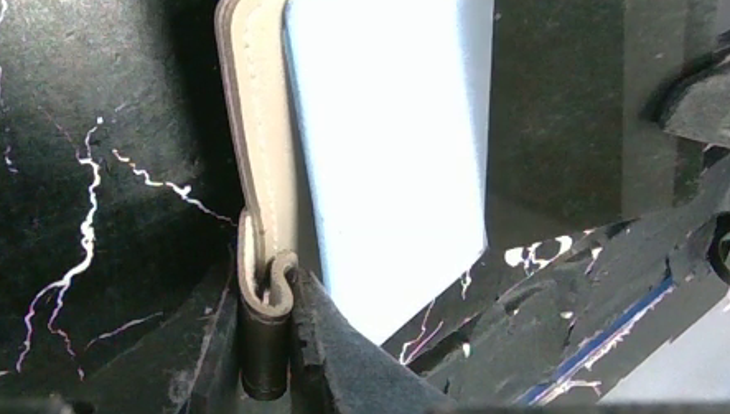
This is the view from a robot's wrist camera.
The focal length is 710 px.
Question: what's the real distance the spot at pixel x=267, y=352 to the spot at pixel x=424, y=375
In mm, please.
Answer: ~125 millimetres

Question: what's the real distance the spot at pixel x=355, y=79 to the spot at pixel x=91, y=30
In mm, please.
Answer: ~47 millimetres

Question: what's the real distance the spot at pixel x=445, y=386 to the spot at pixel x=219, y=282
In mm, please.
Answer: ~150 millimetres

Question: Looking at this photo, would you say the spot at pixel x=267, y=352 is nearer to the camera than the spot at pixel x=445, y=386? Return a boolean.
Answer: true

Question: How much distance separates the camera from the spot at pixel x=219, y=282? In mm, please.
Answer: ~127 millimetres

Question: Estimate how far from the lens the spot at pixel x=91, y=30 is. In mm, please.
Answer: ~102 millimetres

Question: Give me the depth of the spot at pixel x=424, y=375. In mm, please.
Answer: ~244 millimetres

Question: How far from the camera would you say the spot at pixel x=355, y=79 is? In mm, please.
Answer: ~128 millimetres

